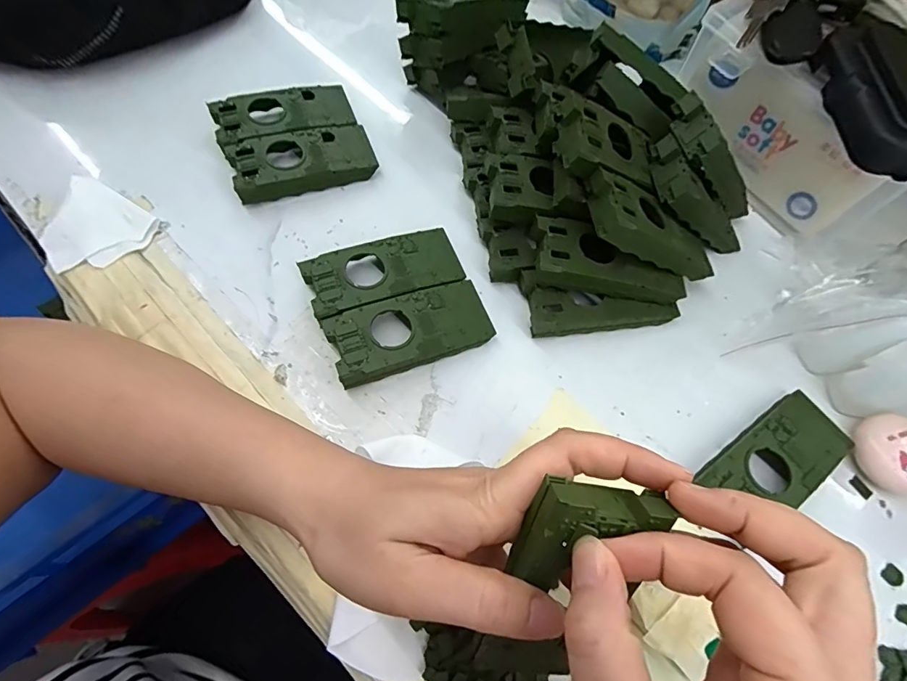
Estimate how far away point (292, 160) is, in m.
0.33
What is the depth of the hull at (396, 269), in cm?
31.3
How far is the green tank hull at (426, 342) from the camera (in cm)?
29.9
